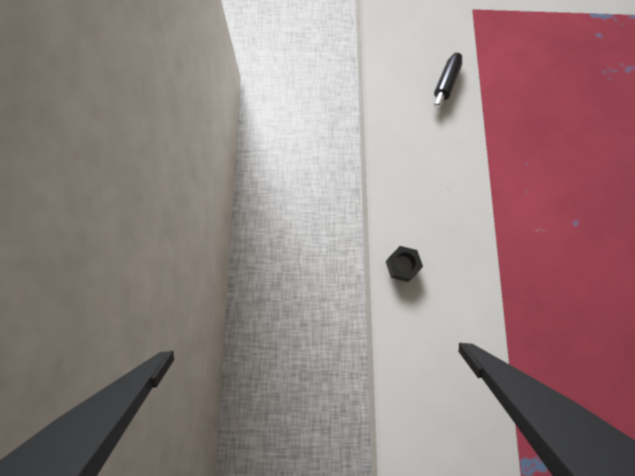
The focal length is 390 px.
the nut distance from fingertips: 12 cm
required lateral move for the plug: right
fingers closest to point (519, 92) or point (532, 362): point (532, 362)
the plug offset from the jaw tips along pointing direction: 16 cm
